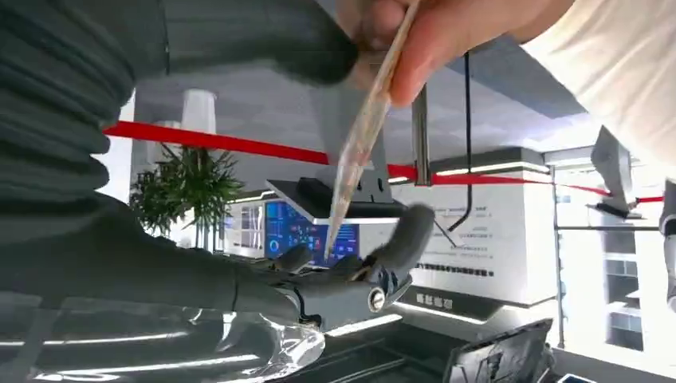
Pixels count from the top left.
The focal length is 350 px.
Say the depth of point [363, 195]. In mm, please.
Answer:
1106 millimetres
